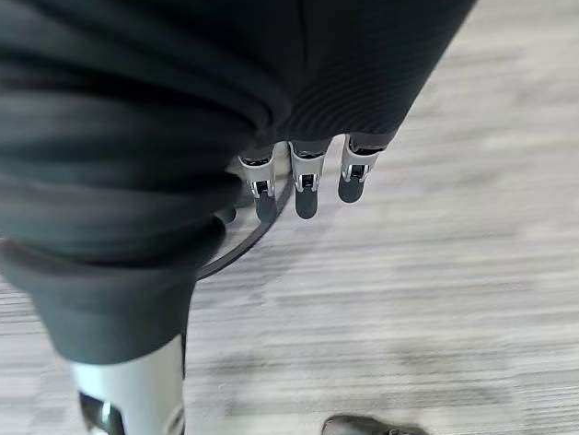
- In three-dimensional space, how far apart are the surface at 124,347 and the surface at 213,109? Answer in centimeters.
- around 6.4 centimeters
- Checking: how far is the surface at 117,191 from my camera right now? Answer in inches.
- around 2.2 inches
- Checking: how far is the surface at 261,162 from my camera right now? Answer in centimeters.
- around 17.3 centimeters
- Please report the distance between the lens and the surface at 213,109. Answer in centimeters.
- around 6.1 centimeters
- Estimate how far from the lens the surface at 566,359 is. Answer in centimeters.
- around 50.1 centimeters
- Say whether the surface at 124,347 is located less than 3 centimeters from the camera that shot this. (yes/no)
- no
